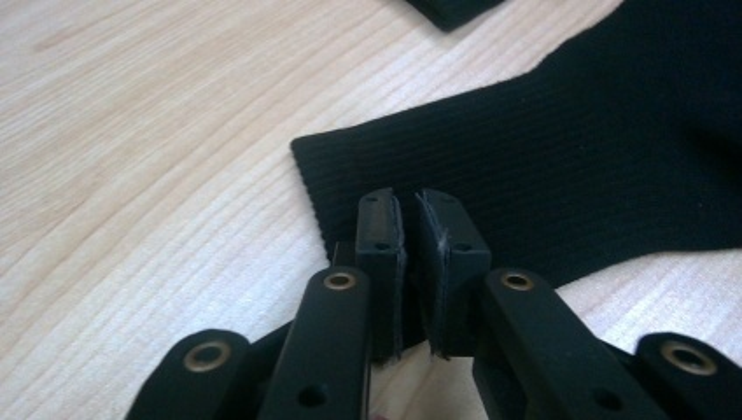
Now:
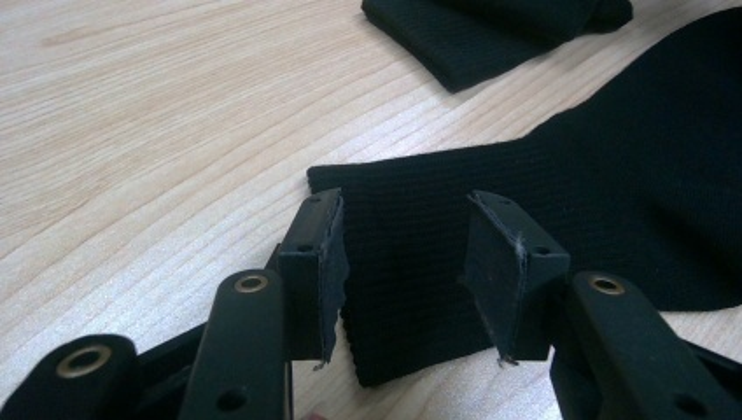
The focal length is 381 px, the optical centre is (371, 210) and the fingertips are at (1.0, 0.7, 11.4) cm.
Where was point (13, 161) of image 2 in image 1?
[18, 168]
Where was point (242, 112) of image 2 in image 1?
[226, 88]
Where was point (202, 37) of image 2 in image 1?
[181, 16]
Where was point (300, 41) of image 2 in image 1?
[279, 3]
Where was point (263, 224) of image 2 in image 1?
[252, 201]
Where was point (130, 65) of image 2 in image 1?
[115, 57]
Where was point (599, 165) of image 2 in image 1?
[623, 90]
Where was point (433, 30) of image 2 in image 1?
out of view
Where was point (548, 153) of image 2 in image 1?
[560, 85]
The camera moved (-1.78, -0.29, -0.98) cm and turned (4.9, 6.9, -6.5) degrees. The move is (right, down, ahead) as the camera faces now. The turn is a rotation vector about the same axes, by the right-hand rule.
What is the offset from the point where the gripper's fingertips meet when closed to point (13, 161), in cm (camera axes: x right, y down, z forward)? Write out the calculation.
Same point in image 1: (18, 168)
Lens distortion: small
Without the rotation = (18, 168) rotated by (-4.9, -6.9, 6.5) degrees = (-67, 150)
Parallax in x = -67 - 13 = -80 px
Pixels from centre = -67 - 371 = -438 px
Depth = (focal length * move right - pixels from centre * move ahead) / parallax = (381 * (-1.78) - (-438) * (-0.98)) / (-80) = (-678.18 - 429.24) / (-80) = -1107.42 / (-80) = 13.8 cm
Right of the camera = (x - centre x) * depth / focal length = (13 - 371) * 13.8 / 381 = -13.0 cm
Down from the camera = (y - centre y) * depth / focal length = (161 - 210) * 13.8 / 381 = -1.8 cm
Offset = (right, down, depth) - fingertips = (-13.0, -1.8, 13.8) - (1.0, 0.7, 11.4) = (-14.0, -2.5, 2.4) cm
Would the fingertips close on that exact spot? no
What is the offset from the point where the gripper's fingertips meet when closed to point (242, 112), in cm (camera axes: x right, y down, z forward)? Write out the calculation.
Same point in image 1: (226, 88)
Lens distortion: small
Without the rotation = (226, 88) rotated by (-4.9, -6.9, 6.5) degrees = (189, 99)
Parallax in x = 189 - 242 = -53 px
Pixels from centre = 189 - 371 = -182 px
Depth = (focal length * move right - pixels from centre * move ahead) / parallax = (381 * (-1.78) - (-182) * (-0.98)) / (-53) = (-678.18 - 178.36) / (-53) = -856.54 / (-53) = 16.2 cm
Right of the camera = (x - centre x) * depth / focal length = (242 - 371) * 16.2 / 381 = -5.5 cm
Down from the camera = (y - centre y) * depth / focal length = (112 - 210) * 16.2 / 381 = -4.2 cm
Offset = (right, down, depth) - fingertips = (-5.5, -4.2, 16.2) - (1.0, 0.7, 11.4) = (-6.5, -4.9, 4.8) cm
Would the fingertips close on that exact spot? no
